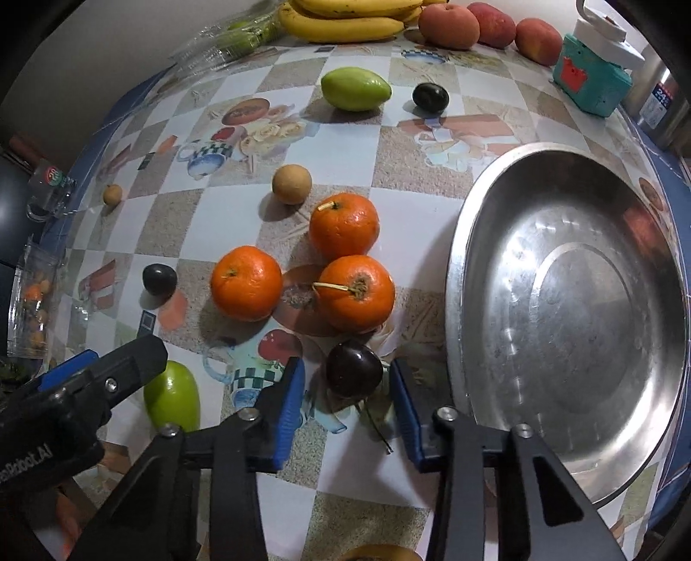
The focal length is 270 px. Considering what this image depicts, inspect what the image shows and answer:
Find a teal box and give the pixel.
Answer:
[592,81]

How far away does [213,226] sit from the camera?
0.17 metres

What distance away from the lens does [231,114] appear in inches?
7.94

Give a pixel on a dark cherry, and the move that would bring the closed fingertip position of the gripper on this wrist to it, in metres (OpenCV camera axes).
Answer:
(355, 373), offset (0.004, -0.001, -0.010)

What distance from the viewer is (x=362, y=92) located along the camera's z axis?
149 millimetres

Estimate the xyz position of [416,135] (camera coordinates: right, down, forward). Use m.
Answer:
(0.053, -0.119, 0.163)

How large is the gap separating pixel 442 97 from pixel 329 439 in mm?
245

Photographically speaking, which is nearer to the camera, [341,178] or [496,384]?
[496,384]

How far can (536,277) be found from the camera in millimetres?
130

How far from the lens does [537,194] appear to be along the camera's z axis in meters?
0.13

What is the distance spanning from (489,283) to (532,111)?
19.2 centimetres

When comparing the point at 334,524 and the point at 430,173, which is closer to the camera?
the point at 334,524

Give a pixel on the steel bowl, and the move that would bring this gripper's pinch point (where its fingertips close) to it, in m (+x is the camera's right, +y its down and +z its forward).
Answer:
[561,303], offset (0.134, -0.033, -0.006)

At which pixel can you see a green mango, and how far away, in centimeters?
(355, 88), 14.8 centimeters

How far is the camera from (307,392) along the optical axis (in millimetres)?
137

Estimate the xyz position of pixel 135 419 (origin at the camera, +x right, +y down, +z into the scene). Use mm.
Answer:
(-169, 100, 148)

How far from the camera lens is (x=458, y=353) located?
9.9cm

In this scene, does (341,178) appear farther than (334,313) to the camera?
Yes

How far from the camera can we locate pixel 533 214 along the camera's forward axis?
13.6cm

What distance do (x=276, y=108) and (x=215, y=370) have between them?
223 millimetres

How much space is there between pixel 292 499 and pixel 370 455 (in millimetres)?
58
